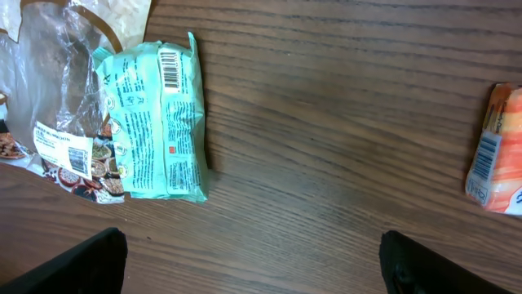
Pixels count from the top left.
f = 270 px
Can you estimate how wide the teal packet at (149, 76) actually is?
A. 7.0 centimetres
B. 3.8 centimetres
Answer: A
